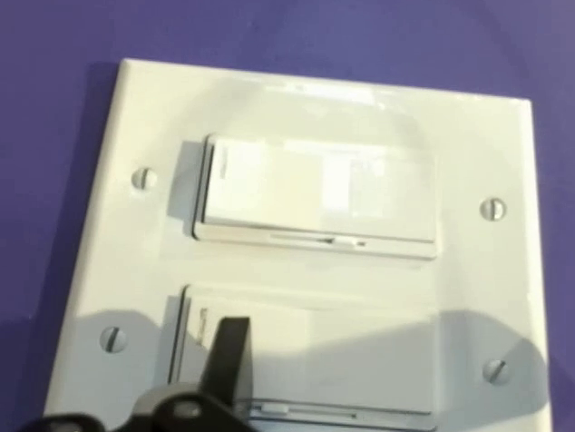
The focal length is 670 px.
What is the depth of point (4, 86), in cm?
19.7
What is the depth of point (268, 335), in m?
0.169
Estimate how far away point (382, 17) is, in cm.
21.7
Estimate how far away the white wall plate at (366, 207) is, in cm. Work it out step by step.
Physical size ≈ 12.3 cm
Opposite edges: (78, 258), (542, 305)
Size in pixels = √((542 − 78)² + (305 − 258)²) = 466 px
Depth = focal length × physical size ÷ size in pixels = 670 × 12.3 ÷ 466 = 17.7 cm
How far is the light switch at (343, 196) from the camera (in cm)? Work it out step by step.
Physical size ≈ 6.5 cm
Opposite edges: (200, 185), (435, 204)
Size in pixels = √((435 − 200)² + (204 − 185)²) = 236 px
Depth = focal length × physical size ÷ size in pixels = 670 × 6.5 ÷ 236 = 18.5 cm
